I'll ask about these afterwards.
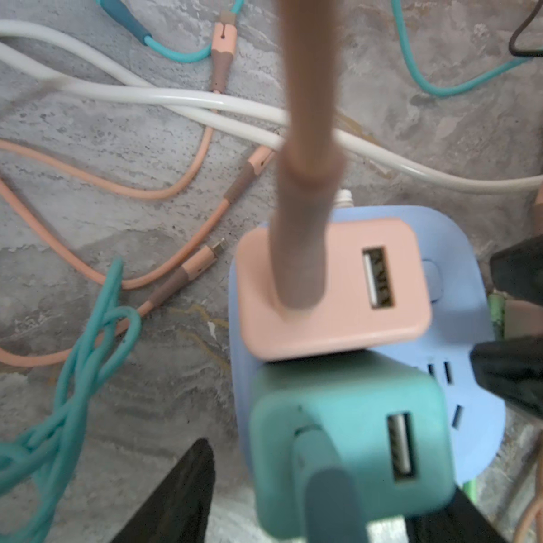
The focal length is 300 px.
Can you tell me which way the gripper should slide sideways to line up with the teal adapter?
right
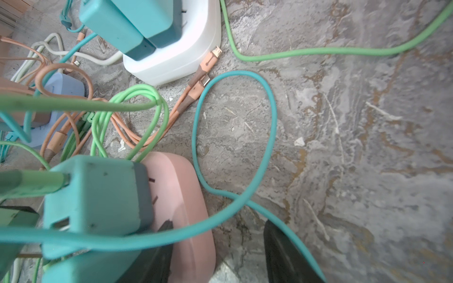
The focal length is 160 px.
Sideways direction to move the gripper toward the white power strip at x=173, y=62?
left
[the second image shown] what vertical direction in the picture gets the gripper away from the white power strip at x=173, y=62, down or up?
down
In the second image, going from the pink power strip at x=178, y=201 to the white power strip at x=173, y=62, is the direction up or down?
up
